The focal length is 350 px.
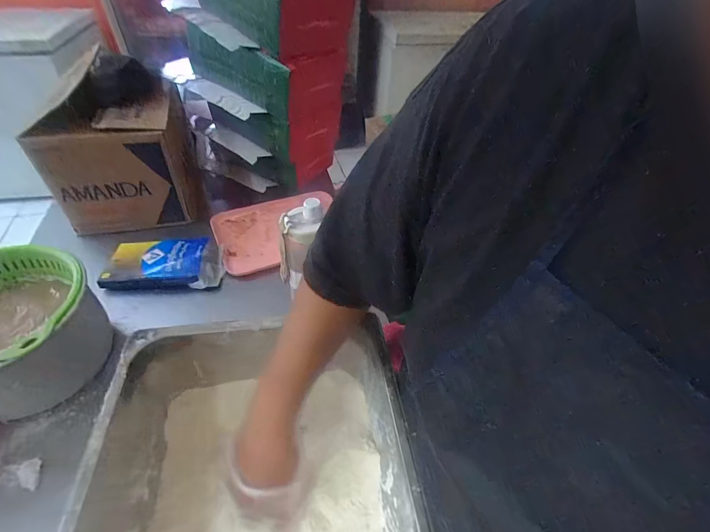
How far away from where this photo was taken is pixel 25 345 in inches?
16.99

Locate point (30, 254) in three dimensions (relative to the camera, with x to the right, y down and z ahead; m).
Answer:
(-0.494, -0.017, 0.536)

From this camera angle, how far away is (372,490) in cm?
44.7

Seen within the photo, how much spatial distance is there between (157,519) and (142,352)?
0.647 feet

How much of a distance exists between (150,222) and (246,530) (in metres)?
0.651

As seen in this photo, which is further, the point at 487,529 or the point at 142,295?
the point at 142,295

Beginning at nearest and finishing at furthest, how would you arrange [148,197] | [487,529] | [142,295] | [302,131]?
1. [487,529]
2. [142,295]
3. [148,197]
4. [302,131]

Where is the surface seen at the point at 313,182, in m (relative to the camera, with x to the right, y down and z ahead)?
(-0.121, -0.245, 1.036)

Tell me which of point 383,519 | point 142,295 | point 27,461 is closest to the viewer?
point 383,519

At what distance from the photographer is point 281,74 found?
27.89 inches

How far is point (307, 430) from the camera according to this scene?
20.08 inches

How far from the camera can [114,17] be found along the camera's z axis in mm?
1750

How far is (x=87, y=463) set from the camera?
1.114 ft

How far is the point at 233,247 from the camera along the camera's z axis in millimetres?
764

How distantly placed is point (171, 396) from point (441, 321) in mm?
443

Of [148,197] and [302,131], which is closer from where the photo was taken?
[148,197]

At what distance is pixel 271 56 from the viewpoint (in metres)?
0.681

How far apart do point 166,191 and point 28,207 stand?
1.986m

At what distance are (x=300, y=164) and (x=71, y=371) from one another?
659 millimetres

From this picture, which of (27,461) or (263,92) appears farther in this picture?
(263,92)

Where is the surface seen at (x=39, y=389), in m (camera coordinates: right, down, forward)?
(-0.436, 0.171, 0.485)

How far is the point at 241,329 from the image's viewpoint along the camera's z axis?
1.516 ft

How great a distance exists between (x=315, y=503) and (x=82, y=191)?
0.725m
